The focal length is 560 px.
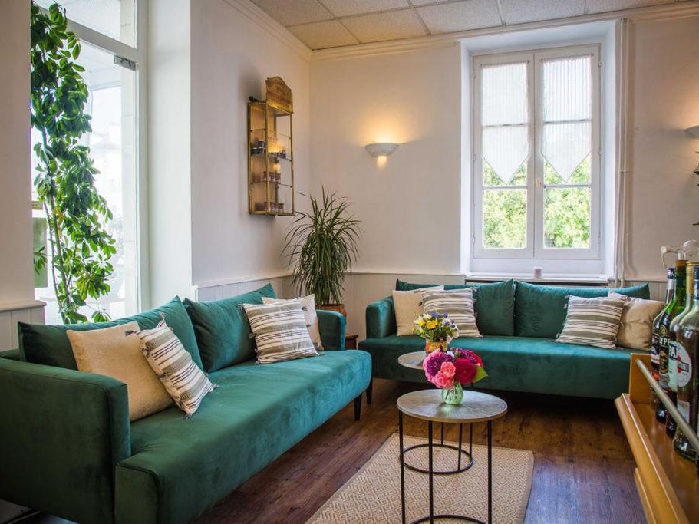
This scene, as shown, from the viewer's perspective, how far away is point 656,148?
4.50 meters

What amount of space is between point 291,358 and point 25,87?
1.99 metres

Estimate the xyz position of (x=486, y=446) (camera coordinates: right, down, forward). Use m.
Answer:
(0.82, 1.10, 3.33)

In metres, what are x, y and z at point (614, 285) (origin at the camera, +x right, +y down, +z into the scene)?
(2.16, 0.19, 4.60)

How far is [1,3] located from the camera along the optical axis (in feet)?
8.12

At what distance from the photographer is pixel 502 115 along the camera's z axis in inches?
206

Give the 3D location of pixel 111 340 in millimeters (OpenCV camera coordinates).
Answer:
(-1014, 333, 2365)

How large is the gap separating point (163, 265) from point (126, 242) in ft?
0.94

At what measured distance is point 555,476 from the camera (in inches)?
113

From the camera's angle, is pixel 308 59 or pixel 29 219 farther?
pixel 308 59

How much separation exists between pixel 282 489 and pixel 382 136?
3485 mm

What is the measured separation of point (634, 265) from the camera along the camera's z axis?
457cm

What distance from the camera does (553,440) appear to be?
11.2 ft

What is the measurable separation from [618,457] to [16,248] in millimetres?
3298

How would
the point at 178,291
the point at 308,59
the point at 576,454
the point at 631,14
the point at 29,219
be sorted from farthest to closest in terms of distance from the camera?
the point at 308,59 → the point at 631,14 → the point at 178,291 → the point at 576,454 → the point at 29,219

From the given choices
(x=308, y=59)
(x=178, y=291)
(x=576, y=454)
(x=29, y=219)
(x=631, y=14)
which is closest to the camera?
(x=29, y=219)

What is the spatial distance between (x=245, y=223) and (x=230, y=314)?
1158mm

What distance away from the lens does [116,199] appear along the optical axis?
3.52m

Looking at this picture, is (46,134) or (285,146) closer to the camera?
(46,134)

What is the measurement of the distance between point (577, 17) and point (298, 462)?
4.09m

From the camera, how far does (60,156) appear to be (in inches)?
121

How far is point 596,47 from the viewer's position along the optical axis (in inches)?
195

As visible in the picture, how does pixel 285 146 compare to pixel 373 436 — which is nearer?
pixel 373 436
